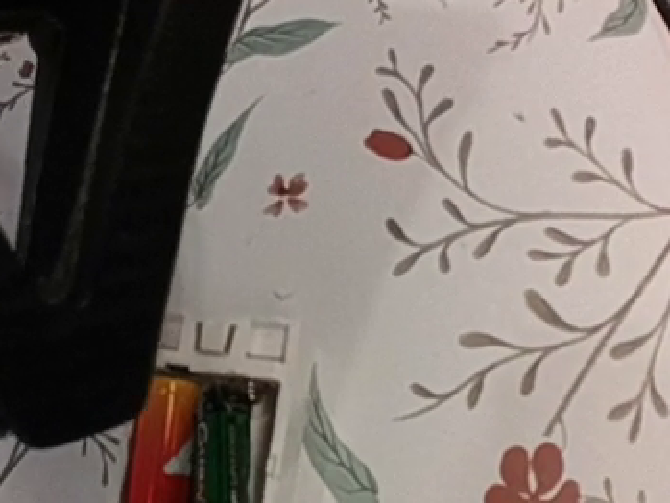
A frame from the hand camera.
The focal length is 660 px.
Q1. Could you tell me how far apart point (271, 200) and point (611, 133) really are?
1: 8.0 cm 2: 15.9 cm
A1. 1

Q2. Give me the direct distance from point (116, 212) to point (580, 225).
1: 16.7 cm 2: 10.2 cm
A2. 2

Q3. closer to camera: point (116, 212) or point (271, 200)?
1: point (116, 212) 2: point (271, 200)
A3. 1

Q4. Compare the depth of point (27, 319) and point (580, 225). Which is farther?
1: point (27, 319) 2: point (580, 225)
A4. 2

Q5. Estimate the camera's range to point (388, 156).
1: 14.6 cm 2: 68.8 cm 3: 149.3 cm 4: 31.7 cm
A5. 1

